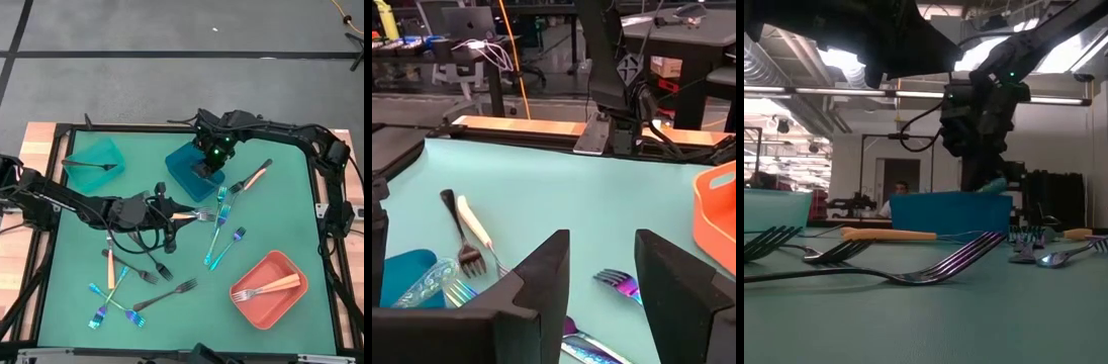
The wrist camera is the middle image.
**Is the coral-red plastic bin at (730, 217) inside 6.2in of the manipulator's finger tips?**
no

